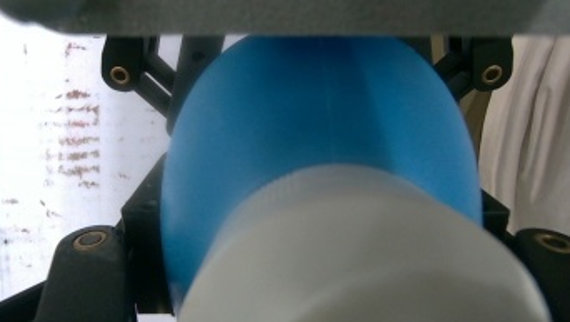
What is the true 3D distance from the point at (427, 125) to the point at (20, 287) in cm? Format: JSON
Answer: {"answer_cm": 31.7}
How far away from the viewer does the point at (542, 282) sit in cm? Format: JSON
Answer: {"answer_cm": 7.2}
Which would the camera see as farther away: the point at (324, 5) or the point at (485, 214)? Format: JSON
Answer: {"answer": "point at (485, 214)"}
Please report how much more distance separates the camera from the point at (20, 287) than from the point at (159, 277). (in cm) Format: JSON
Answer: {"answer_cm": 17.8}
